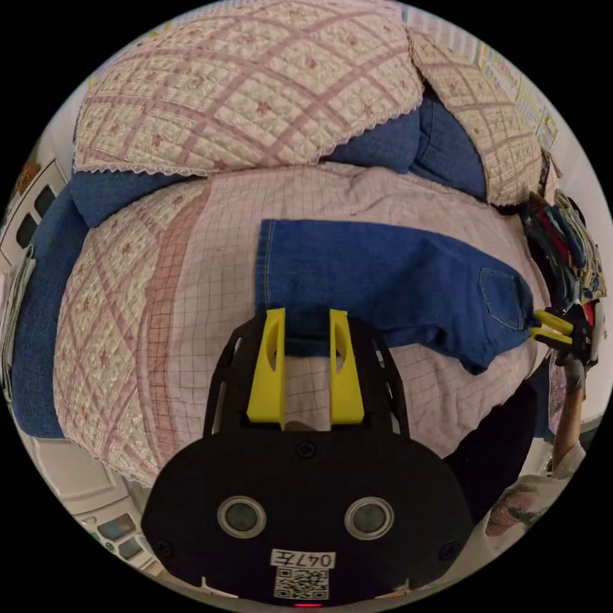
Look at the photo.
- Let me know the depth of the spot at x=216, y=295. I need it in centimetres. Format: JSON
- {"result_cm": 23.8}
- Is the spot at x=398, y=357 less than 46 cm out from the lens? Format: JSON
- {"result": true}
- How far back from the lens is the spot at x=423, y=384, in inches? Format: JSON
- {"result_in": 8.6}
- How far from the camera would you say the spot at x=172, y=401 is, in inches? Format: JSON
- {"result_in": 7.2}
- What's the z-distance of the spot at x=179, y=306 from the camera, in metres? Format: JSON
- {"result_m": 0.226}
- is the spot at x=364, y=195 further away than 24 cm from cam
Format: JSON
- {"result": true}
